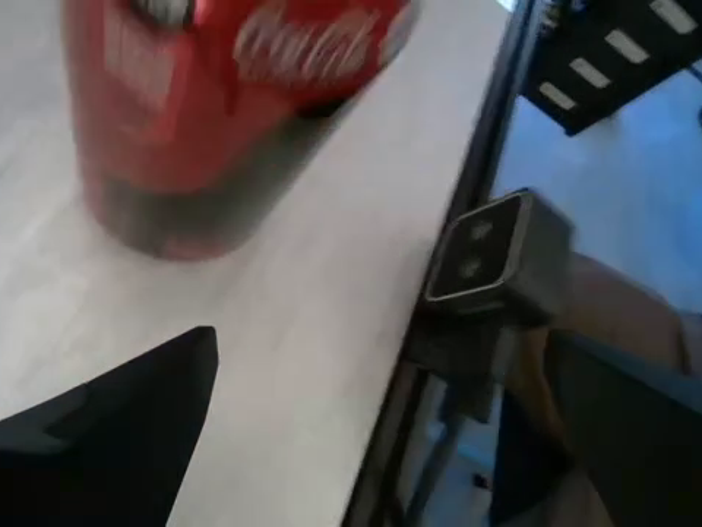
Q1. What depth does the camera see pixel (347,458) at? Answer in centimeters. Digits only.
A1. 17.1

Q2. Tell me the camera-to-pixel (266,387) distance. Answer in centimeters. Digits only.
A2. 16.5

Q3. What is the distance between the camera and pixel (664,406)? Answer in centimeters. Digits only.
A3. 7.3

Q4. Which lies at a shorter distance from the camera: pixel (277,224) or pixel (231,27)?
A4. pixel (231,27)

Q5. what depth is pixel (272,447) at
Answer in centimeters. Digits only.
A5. 16.0

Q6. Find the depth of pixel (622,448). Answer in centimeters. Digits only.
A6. 8.3

